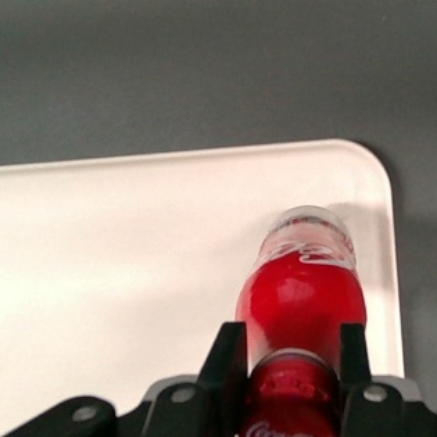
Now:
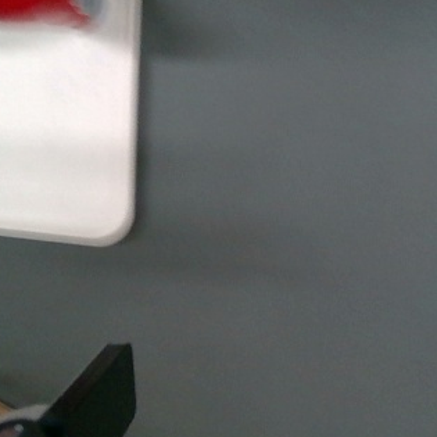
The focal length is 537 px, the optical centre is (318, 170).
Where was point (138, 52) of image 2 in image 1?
[396, 283]
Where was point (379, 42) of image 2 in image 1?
out of view
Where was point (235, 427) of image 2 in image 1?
out of view
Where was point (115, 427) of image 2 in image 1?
on the gripper
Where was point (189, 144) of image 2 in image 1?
out of view
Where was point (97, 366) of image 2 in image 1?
on the gripper
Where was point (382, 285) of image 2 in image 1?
out of view
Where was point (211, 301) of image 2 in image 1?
out of view
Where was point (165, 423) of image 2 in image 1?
out of view
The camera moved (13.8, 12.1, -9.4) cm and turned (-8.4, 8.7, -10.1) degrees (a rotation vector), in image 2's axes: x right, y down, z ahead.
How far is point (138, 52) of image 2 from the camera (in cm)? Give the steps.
Match in image 1: (396, 283)
Lens distortion: small
With the camera's turn undone = (396, 283) rotated by (8.4, -8.7, 10.1) degrees = (300, 207)
Shift in x = 300 - 138 = 162 px
Pixels from centre = 300 - 318 = -18 px
Depth = (focal length * move right - pixels from centre * move ahead) / shift = (537 * 13.8 - (-18) * (-9.4)) / 162 = (7410.6 - 169.2) / 162 = 7241.4 / 162 = 44.7 cm
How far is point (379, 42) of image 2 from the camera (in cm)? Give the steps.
Match in image 1: out of view, so can't triangulate
Depth by eye ~ 44.3 cm
